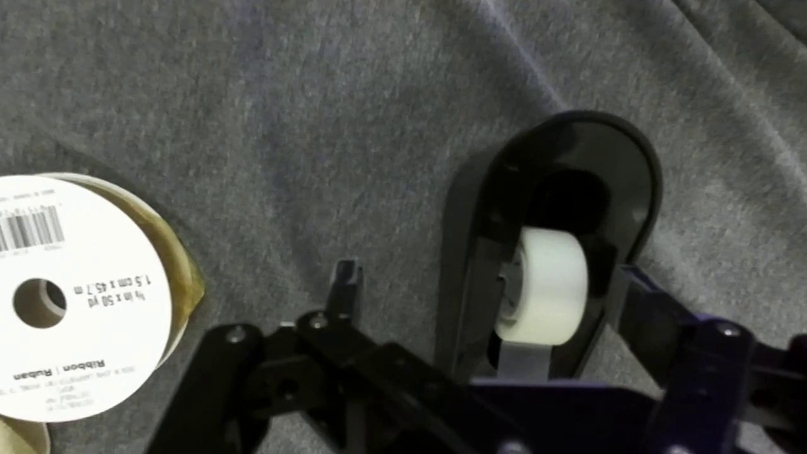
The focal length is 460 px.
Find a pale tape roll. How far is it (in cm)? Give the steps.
Position in the image: (542, 323)
Endpoints: (532, 344), (563, 232)
Size in the image = sqrt((563 - 532)**2 + (344 - 232)**2) = 116 px
Physical size ~ 4.0 cm
Distance = focal length * physical size / size in the image = 460 * 4.0 / 116 = 15.9 cm
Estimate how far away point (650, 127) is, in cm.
21.8
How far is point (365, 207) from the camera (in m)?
0.217
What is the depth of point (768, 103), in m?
0.211
